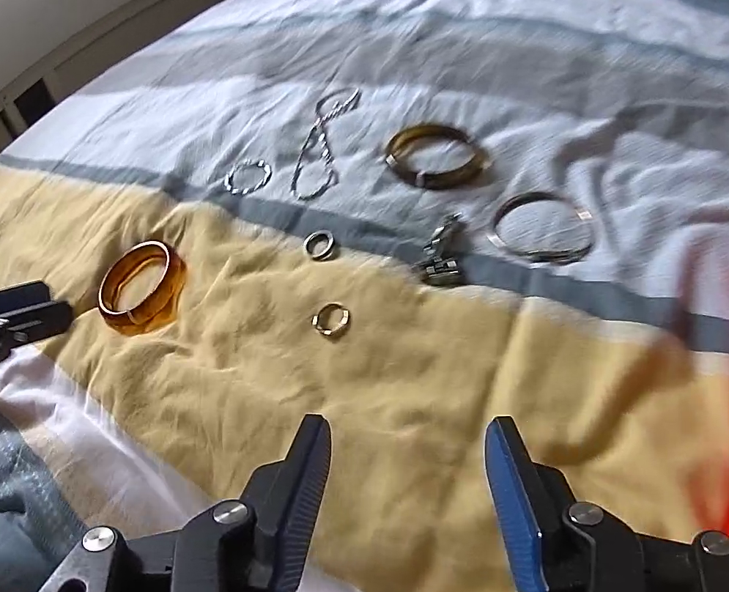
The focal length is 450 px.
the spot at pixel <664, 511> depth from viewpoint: 15.0 cm
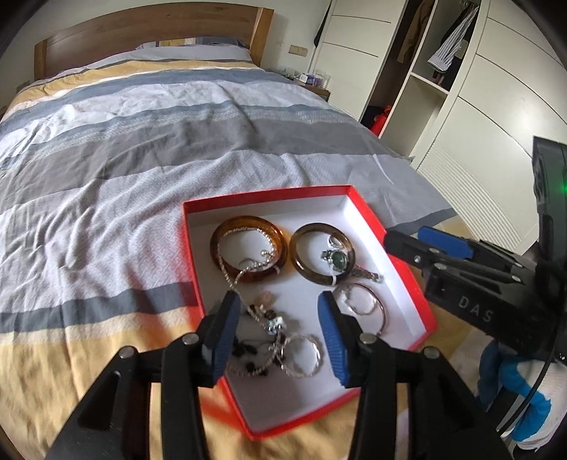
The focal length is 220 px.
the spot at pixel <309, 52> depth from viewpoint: 149.8 cm
